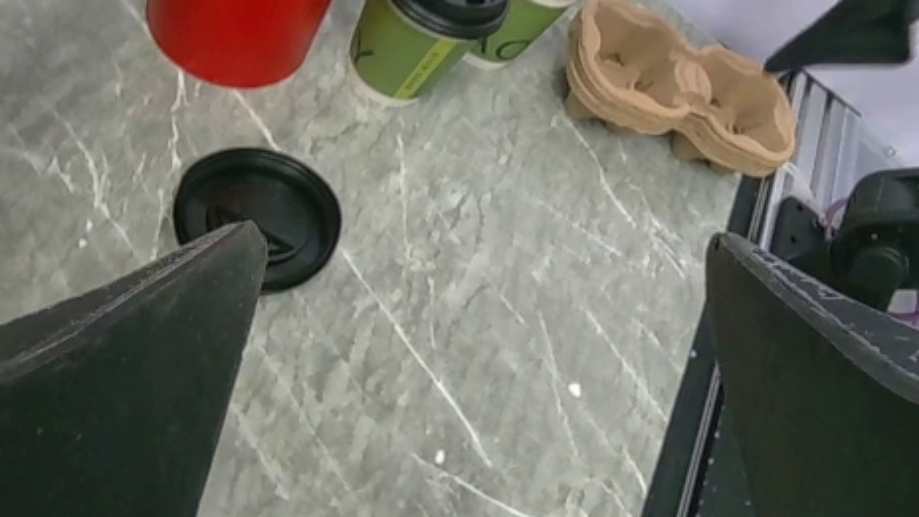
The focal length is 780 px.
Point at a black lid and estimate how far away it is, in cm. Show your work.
Position in the image: (256, 185)
Edges: (187, 170), (330, 255)
Size in pixels = sqrt((330 - 187)^2 + (255 - 170)^2) = 166 px
Real size ≈ 9.2 cm
Distance = focal length * real size / size in pixels = 780 * 9.2 / 166 = 43.2 cm
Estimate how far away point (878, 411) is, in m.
0.079
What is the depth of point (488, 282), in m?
0.517
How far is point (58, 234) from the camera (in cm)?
40.4
